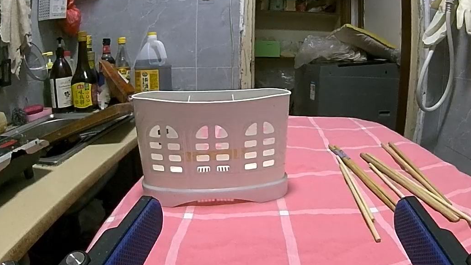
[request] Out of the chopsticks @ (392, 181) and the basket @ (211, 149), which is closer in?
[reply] the basket
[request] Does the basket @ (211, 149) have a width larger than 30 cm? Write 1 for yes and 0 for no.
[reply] 0
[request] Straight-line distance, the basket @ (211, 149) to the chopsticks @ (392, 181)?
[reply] 25.4 cm
